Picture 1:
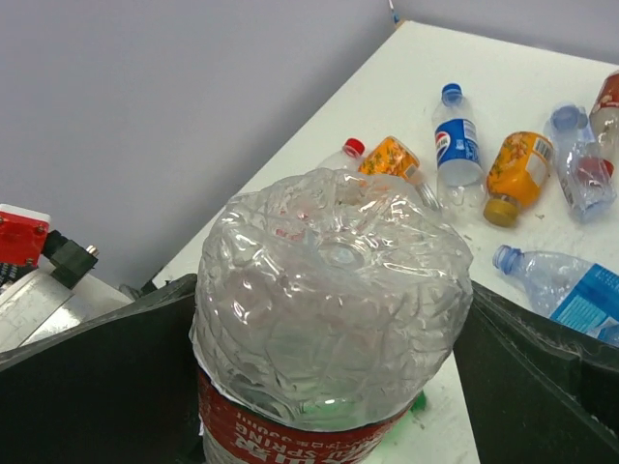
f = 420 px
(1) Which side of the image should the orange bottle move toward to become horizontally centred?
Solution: Left.
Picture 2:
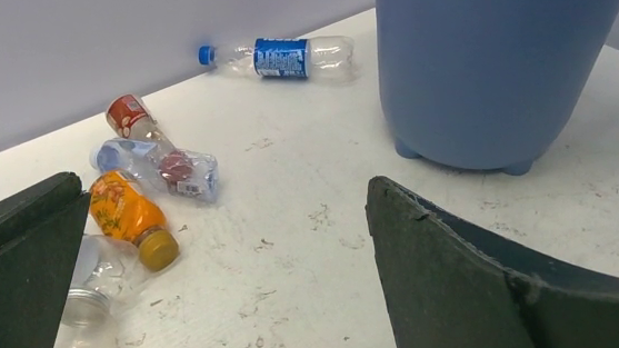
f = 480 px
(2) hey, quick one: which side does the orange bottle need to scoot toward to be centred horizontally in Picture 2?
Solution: Right.
